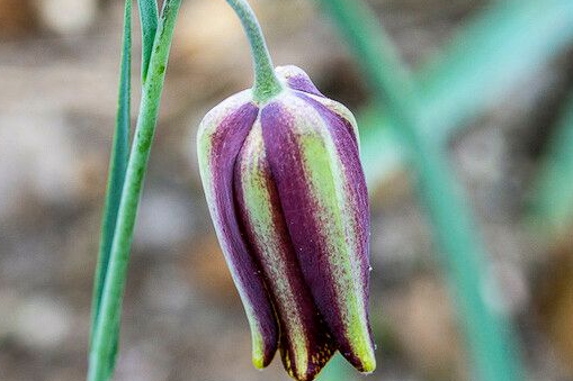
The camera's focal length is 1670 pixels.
Query: If you measured straight from the flower bud at column 293, row 221 to the curved flower stem at column 248, row 23 with a ruler, what would you get?
Result: 1.9 centimetres
Query: Give the depth of the narrow green leaf at column 115, row 157 relative to the camera.
Result: 16.3 centimetres
Query: Tell me how far into the scene the flower bud sits, measured from the camera.
Result: 15.2 centimetres
Query: For this image, determine the depth of the curved flower stem at column 248, row 23.
Result: 14.4 centimetres
Query: So is the flower petal at column 325, row 212 further from the camera than 6.4 centimetres, would you say? (Y/N)
Result: Y
Query: How far does the camera sit from pixel column 250, row 159?
Result: 15.0 centimetres
Query: From where this photo was taken, how far away is pixel column 163, row 30?
Result: 14.3 centimetres
